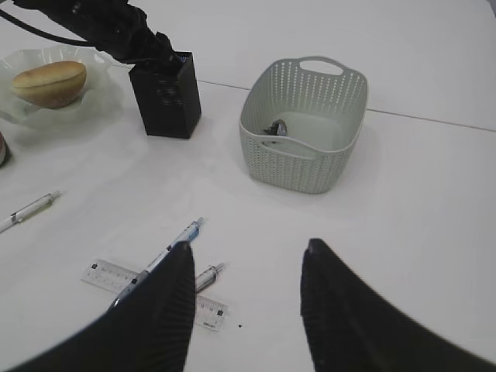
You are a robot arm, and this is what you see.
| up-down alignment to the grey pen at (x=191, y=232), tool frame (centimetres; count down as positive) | 18.7 |
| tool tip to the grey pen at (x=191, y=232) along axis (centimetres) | 29.4 |
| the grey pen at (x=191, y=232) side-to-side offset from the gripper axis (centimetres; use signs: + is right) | -6.1 |
